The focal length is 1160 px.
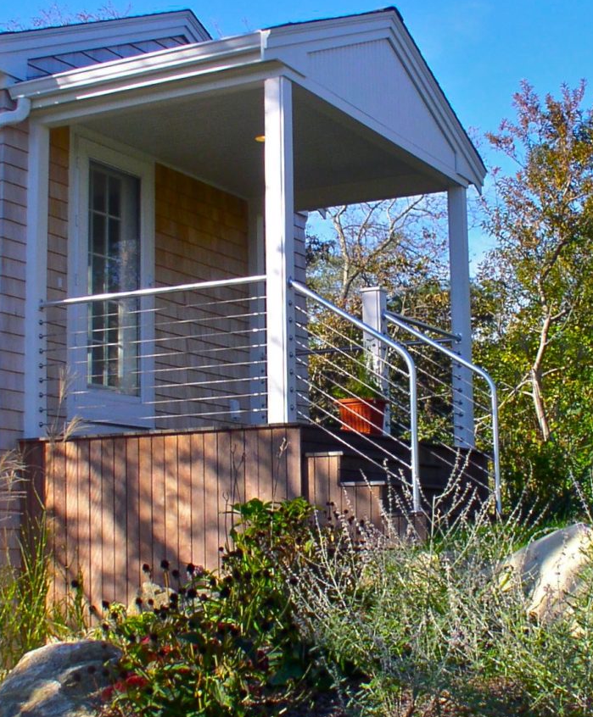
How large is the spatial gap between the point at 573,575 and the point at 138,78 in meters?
4.65

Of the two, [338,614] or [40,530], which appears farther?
[40,530]

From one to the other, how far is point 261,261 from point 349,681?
621 centimetres

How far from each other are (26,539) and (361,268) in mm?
15911

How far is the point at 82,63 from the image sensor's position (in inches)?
346

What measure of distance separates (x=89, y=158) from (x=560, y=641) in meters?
6.29

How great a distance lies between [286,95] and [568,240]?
1021 centimetres

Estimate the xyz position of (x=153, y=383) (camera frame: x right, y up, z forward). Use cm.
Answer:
(-112, -20, 917)

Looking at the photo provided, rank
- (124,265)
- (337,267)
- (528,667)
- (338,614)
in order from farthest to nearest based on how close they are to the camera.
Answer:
(337,267) > (124,265) > (338,614) > (528,667)

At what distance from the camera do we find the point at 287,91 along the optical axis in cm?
741

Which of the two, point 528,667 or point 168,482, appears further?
point 168,482

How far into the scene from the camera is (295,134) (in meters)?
8.76

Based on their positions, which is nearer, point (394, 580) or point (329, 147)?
point (394, 580)

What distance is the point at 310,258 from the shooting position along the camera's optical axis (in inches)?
929

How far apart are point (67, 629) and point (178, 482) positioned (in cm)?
107

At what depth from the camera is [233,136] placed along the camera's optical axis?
883 cm

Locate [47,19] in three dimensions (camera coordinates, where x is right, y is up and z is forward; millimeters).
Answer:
(-4769, 6532, 22631)

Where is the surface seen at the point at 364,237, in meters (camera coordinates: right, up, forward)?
(1.38, 2.45, 23.48)

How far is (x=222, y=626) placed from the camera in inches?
154

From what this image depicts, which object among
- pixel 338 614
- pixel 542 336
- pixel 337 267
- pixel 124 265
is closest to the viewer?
pixel 338 614

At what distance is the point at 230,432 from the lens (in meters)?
6.84

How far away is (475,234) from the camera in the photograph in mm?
18296

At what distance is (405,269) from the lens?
2296cm
